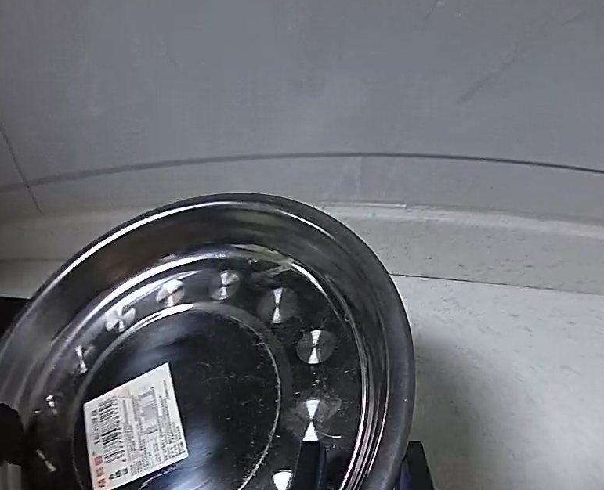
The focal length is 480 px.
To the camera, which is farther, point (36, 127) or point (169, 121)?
point (36, 127)

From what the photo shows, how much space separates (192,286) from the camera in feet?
0.582

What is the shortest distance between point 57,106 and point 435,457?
42.1 cm

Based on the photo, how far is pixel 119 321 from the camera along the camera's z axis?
179 millimetres

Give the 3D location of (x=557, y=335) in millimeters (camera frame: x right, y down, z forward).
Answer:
(155, 51, 260)

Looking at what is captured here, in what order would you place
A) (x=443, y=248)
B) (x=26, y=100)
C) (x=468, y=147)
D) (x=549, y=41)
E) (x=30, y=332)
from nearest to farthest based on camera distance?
1. (x=30, y=332)
2. (x=549, y=41)
3. (x=468, y=147)
4. (x=443, y=248)
5. (x=26, y=100)

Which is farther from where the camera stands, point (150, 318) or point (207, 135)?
point (207, 135)

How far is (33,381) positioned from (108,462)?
5.3cm

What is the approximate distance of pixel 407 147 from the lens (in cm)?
32.3

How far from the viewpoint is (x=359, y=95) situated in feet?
1.021

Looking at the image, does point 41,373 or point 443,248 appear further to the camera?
point 443,248

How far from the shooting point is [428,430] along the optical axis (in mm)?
230

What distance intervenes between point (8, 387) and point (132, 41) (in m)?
0.274

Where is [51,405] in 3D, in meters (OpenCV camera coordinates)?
(-0.097, 0.056, 0.157)

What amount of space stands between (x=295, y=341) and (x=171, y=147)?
28.6 centimetres

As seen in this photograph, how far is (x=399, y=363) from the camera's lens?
12.3cm

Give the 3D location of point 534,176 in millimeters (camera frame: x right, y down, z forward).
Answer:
(155, -52, 299)

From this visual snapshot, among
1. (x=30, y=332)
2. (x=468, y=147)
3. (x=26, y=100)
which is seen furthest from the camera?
(x=26, y=100)

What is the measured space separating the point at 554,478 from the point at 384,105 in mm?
248

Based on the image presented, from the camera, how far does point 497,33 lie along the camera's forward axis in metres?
0.253

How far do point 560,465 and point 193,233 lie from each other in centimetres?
20.4

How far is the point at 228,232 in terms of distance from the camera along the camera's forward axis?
0.183 metres

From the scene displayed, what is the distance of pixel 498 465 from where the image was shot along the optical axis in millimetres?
204
